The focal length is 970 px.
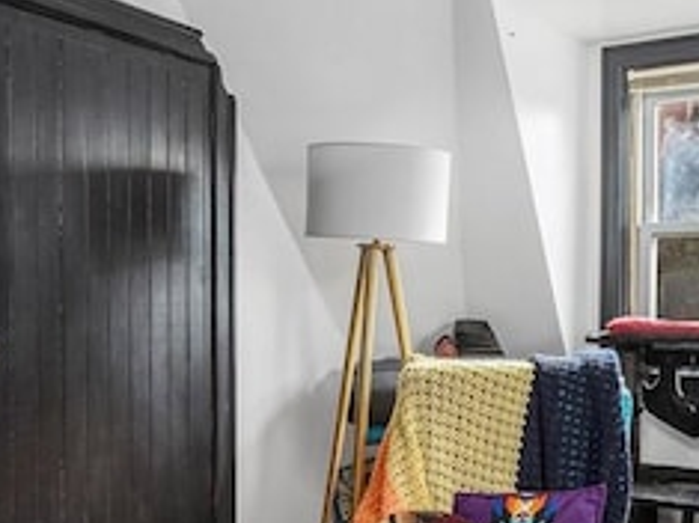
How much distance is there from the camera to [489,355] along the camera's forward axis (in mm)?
3663

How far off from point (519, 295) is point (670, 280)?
2.02ft

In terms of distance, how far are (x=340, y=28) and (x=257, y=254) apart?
78 centimetres

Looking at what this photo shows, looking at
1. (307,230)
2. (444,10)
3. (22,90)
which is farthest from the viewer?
(444,10)

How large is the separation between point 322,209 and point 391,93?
2.46 ft

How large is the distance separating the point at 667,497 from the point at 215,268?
1.58 meters

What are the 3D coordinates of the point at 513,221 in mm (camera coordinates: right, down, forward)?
(643, -155, 3720)

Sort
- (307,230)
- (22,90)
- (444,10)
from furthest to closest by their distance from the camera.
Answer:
(444,10), (307,230), (22,90)

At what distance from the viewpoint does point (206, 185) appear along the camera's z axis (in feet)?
9.60

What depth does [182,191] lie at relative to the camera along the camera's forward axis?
2857 millimetres

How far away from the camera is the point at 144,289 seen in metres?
2.74

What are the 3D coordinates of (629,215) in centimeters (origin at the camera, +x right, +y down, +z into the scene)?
(115, -19, 388)

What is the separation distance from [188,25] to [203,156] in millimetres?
373

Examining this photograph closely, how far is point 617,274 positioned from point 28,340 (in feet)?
7.73

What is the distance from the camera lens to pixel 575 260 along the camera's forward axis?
3925 mm

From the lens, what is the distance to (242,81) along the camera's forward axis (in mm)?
3001

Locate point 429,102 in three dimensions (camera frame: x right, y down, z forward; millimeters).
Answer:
(305, -584, 3571)

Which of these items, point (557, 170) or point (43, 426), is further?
point (557, 170)

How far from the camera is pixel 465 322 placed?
376cm

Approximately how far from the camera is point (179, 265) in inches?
112

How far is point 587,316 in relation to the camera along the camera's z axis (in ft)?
12.9

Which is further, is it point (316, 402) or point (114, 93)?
point (316, 402)

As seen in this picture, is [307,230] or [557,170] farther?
[557,170]
